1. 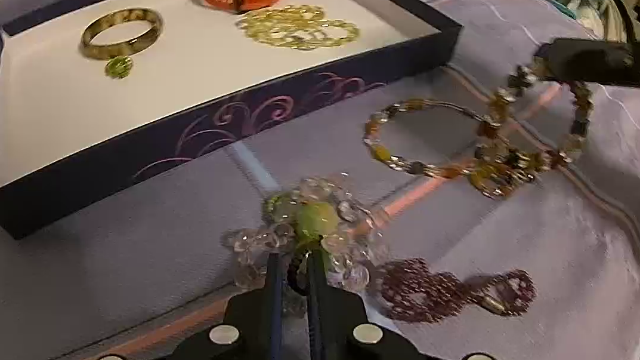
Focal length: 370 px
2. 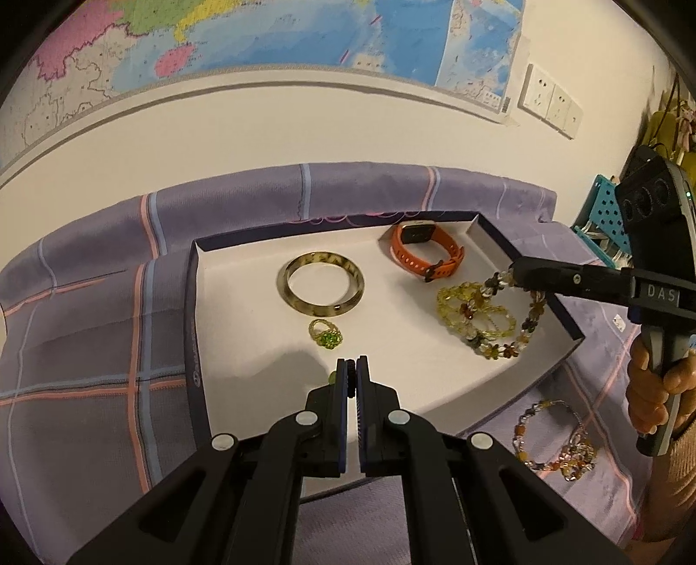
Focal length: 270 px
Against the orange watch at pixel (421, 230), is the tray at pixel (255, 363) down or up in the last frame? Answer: down
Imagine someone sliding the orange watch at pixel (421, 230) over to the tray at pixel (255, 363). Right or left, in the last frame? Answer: left
